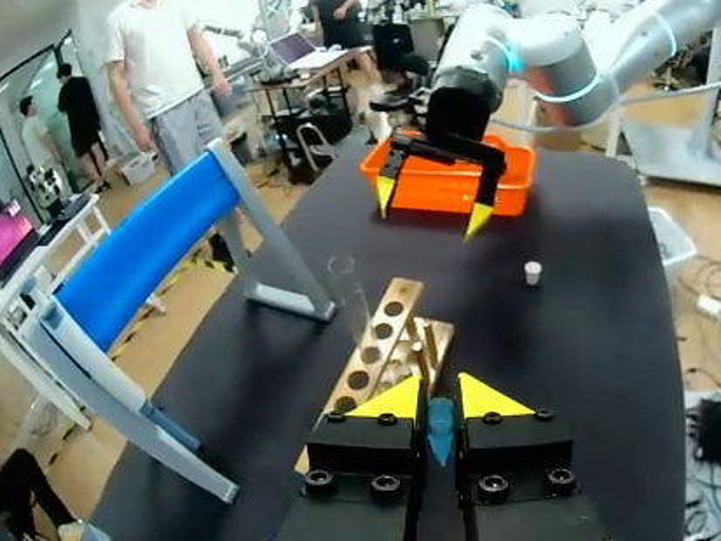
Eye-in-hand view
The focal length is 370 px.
the spot at <486, 147> depth estimate:
37.7 cm
est. distance the spot at <707, 377> to the spot at <590, 105>:
117.5 cm
camera-to-spot at <355, 93> distance:
352.7 cm
closest to lens, the spot at <590, 105> or the spot at <157, 163>:
The spot at <590, 105>
distance from camera to the spot at <477, 123>:
35.6 cm
